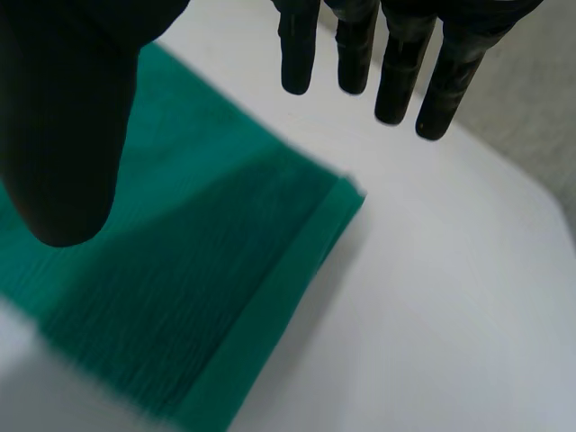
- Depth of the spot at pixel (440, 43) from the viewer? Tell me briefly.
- It's 53.8 cm away.
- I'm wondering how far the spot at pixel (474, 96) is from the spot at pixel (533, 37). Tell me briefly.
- About 10.1 cm, straight-line.
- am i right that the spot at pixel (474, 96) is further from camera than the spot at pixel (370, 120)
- yes
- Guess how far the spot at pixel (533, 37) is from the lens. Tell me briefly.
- 49.0 cm, roughly.
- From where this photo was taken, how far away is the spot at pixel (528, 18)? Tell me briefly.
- The camera is 48.3 cm from the spot at pixel (528, 18).
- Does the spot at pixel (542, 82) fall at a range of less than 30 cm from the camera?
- no
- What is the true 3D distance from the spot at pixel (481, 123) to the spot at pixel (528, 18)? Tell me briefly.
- It's about 15.1 cm.
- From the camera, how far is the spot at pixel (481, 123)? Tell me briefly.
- Its depth is about 56.9 cm.
